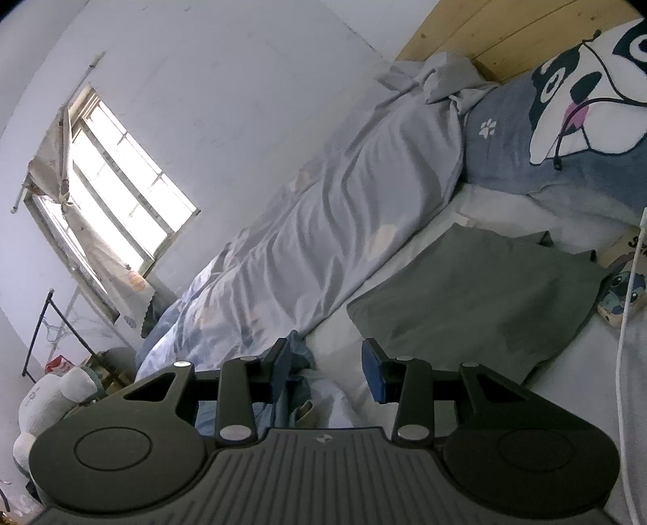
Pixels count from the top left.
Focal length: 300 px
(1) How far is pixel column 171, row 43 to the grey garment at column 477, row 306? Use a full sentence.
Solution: A string stretched from pixel column 171, row 43 to the grey garment at column 477, row 306 would measure 173.0 centimeters.
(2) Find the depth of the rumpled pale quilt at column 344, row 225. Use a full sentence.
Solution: The picture puts the rumpled pale quilt at column 344, row 225 at a depth of 79.3 centimeters.
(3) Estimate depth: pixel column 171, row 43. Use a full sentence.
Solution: The camera's distance to pixel column 171, row 43 comes out to 107.2 centimeters.
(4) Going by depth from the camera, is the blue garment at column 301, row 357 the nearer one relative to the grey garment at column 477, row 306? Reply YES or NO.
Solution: NO
